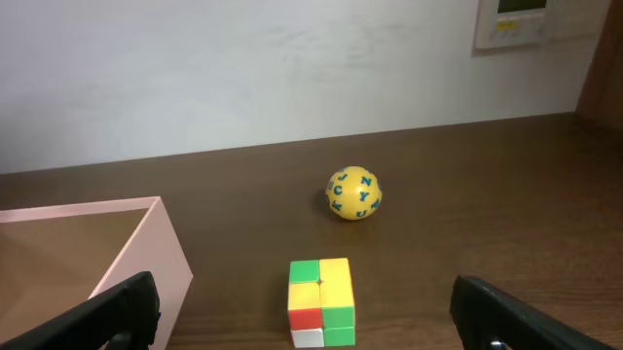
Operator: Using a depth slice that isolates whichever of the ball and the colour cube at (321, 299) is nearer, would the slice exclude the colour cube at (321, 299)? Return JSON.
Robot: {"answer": "no"}
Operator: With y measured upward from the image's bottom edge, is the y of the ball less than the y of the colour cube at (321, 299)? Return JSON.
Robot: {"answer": "no"}
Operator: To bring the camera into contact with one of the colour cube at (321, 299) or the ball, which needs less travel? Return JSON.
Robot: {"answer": "the colour cube"}
